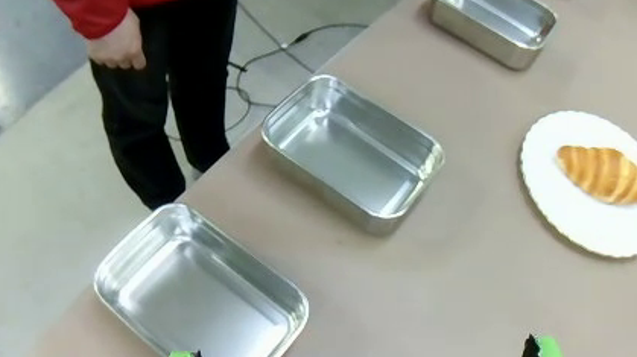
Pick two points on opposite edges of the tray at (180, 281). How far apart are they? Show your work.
True size ~ 13.0 cm
Opposite edges: (158, 352), (240, 246)
Size in the image = sqrt((240 - 158)**2 + (352 - 246)**2) = 134 px
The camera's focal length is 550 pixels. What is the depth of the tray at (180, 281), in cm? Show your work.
Distance from the camera = focal length * true size / size in the image = 550 * 13.0 / 134 = 53.4 cm
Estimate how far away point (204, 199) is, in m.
0.601
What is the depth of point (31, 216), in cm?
154.1
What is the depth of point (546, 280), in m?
0.596
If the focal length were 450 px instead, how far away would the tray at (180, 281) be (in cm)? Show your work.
Distance from the camera = focal length * true size / size in the image = 450 * 13.0 / 134 = 43.7 cm
